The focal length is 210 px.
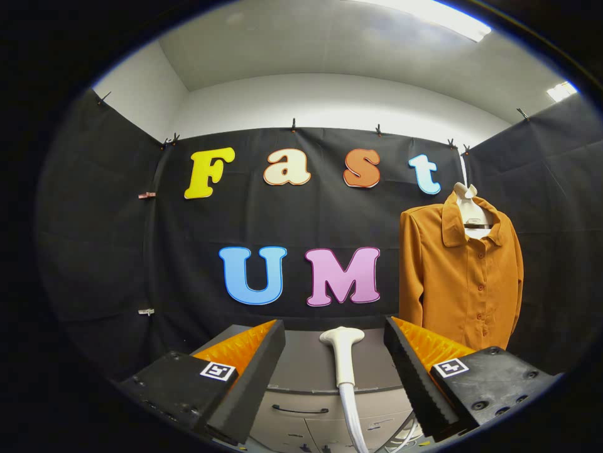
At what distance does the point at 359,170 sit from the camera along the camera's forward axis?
3.371 feet

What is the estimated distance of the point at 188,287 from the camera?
34.55 inches

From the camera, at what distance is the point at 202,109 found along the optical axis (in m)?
1.172

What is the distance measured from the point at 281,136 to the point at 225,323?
1146 millimetres

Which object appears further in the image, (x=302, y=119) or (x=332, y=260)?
(x=302, y=119)

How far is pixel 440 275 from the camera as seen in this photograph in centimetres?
37.6

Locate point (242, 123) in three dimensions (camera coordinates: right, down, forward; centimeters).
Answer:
(-39.8, -74.0, 111.7)

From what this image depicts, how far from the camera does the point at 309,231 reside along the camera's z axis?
37.63 inches

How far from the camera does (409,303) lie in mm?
387

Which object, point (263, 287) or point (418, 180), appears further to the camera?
point (418, 180)

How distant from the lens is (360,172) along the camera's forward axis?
3.366 feet

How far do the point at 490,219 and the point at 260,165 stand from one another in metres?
1.008

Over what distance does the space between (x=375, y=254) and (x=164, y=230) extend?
1.092 m

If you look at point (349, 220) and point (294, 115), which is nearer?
point (349, 220)

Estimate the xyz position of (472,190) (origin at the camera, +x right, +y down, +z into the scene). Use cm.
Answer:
(46.6, -12.5, 41.6)

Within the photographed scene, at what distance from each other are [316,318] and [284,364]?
54.1 centimetres

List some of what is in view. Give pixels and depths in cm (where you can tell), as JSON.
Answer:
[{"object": "shirt", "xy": [462, 277], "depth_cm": 36.5}, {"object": "white hanger", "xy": [472, 211]}, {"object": "drawer handle", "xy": [299, 411]}, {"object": "grey cabinet", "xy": [304, 361], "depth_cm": 37.6}]

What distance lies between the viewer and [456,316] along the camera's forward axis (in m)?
0.341
